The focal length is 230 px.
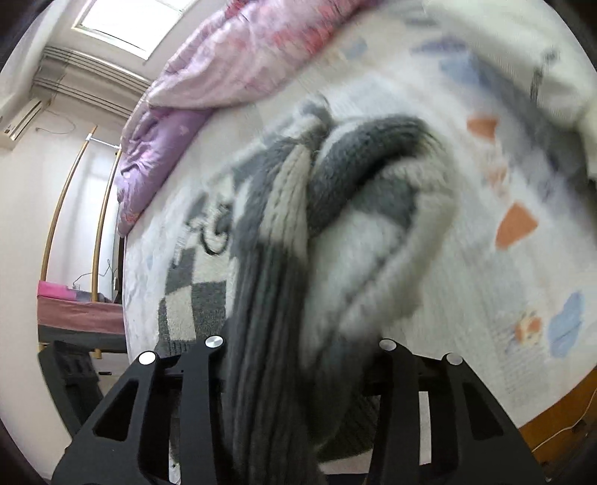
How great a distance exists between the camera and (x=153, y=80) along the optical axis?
1.916m
